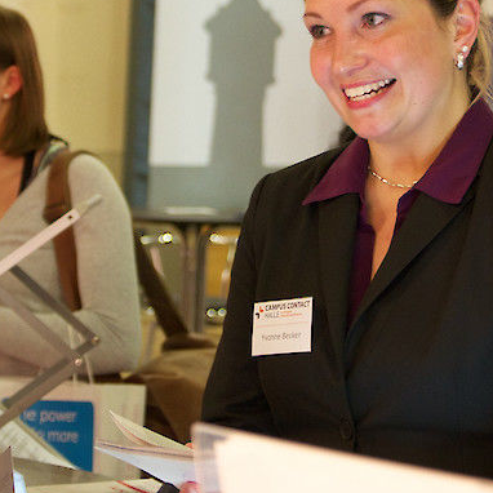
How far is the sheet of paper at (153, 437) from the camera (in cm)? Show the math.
Opposite edges: (110, 414), (191, 450)
Physical span ≈ 10.6 cm
Apparent span = sqrt((191 - 110)^2 + (450 - 414)^2) = 89 px
Focal length ≈ 1240 px
Depth = focal length * physical span / apparent span = 1240 * 10.6 / 89 = 147.7 cm
